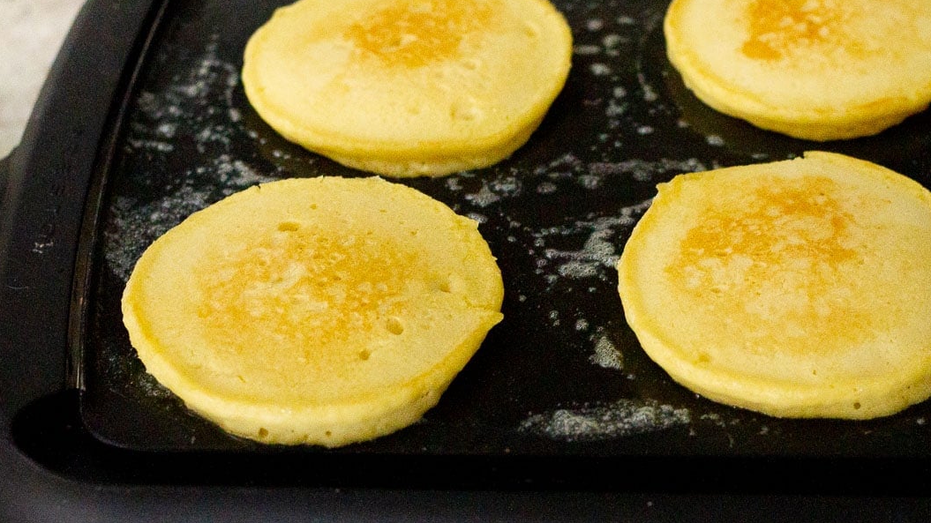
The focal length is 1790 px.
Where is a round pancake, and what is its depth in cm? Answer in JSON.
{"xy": [314, 308], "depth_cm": 53.3}
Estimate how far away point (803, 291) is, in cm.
53.6
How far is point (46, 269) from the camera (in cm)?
55.6
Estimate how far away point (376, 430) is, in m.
0.516
